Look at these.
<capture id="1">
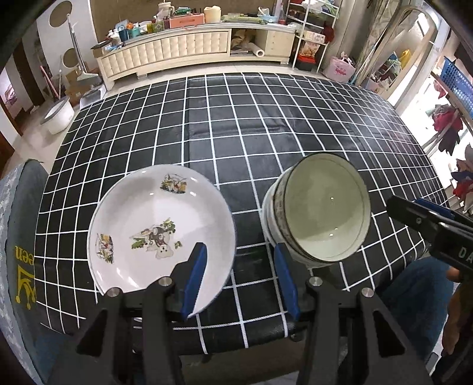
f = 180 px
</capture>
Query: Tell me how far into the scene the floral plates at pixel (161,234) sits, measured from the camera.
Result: I'd say 20.4 centimetres.
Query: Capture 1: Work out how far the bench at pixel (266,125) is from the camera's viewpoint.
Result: Roughly 31.4 centimetres from the viewpoint.
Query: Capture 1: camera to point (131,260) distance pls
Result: Looks like 18.4 centimetres.
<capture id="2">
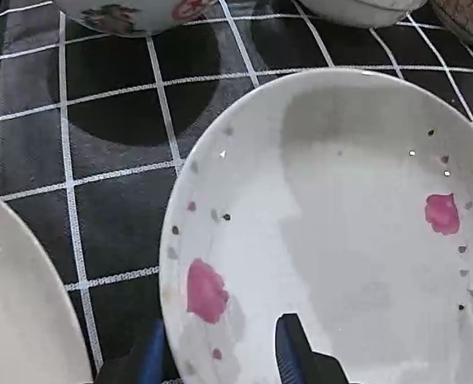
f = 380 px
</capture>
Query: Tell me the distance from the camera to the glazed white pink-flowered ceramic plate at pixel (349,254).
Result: It's roughly 15.9 centimetres from the lens.
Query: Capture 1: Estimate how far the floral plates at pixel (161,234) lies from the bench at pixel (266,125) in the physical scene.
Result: Somewhere around 25.6 centimetres.
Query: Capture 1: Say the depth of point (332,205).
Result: Depth: 18.2 centimetres.
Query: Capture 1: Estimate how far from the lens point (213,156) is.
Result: Depth: 27.1 centimetres.
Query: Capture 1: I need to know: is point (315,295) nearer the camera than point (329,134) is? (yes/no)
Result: yes
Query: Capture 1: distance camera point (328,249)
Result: Close to 16.9 centimetres.
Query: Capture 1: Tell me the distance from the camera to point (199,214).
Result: Its depth is about 21.6 centimetres.
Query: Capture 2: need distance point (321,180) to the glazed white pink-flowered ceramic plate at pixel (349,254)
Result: It's about 3.5 centimetres.
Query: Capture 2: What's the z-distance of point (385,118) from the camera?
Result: The depth is 17.1 centimetres.
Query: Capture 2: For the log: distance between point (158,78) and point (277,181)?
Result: Just about 8.5 centimetres.
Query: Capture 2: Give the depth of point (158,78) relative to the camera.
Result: Depth: 19.0 centimetres.
